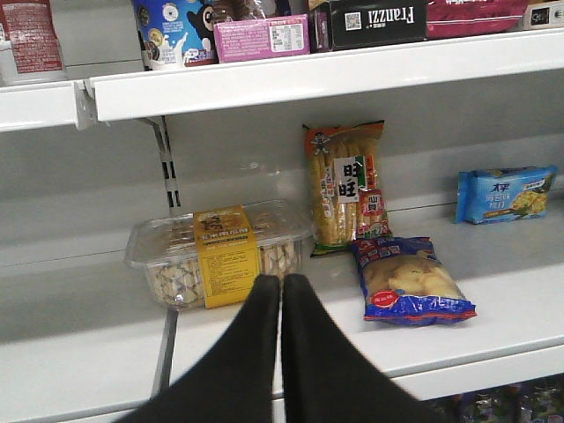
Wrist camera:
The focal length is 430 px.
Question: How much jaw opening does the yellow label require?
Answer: Just about 2.8 in.

